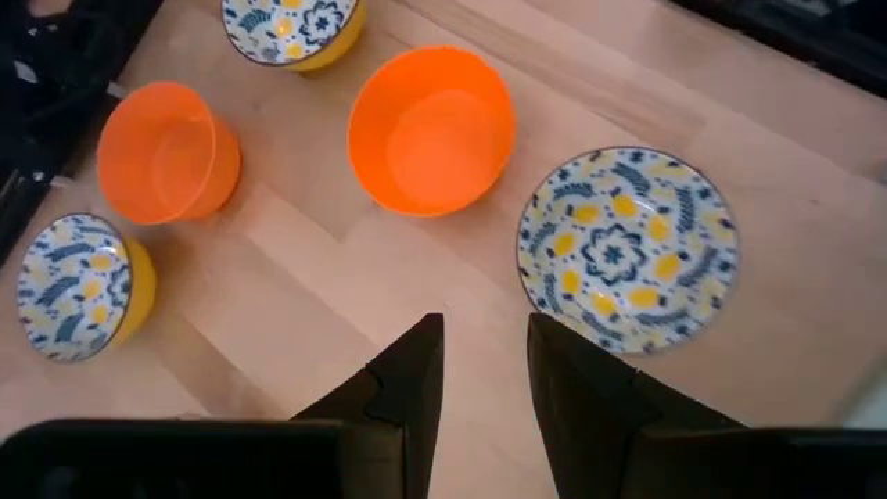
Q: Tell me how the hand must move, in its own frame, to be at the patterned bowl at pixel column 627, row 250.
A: Right 11.2 cm, down 4.6 cm and forward 19.3 cm
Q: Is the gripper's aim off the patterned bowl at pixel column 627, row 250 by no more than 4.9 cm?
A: No
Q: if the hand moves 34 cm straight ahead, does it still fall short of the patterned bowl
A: No
